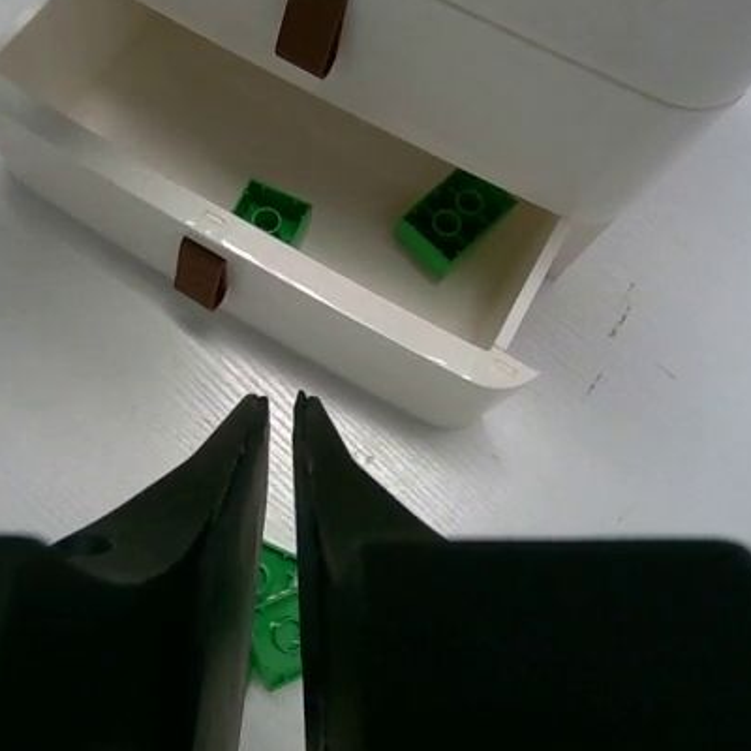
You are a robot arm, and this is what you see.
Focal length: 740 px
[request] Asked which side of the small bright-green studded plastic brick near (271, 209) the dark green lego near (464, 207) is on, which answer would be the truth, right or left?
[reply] right
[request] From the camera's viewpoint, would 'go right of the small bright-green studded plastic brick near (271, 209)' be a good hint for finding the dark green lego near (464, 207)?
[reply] yes
